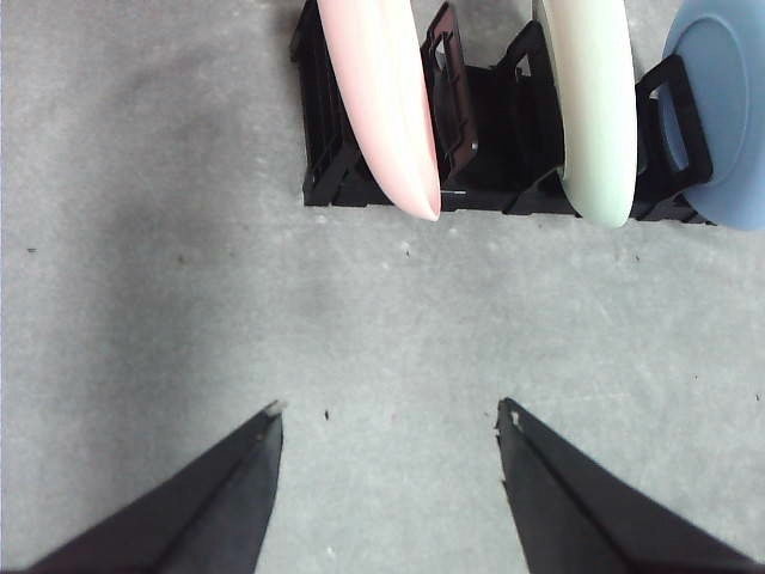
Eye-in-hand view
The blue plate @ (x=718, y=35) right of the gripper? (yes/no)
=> yes
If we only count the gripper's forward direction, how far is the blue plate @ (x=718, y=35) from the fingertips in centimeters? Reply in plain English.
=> The fingertips would draw even with the blue plate @ (x=718, y=35) after a forward move of 31.4 cm.
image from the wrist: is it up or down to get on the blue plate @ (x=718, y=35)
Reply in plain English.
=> The gripper, to aim squarely at the blue plate @ (x=718, y=35), must move in the image up.
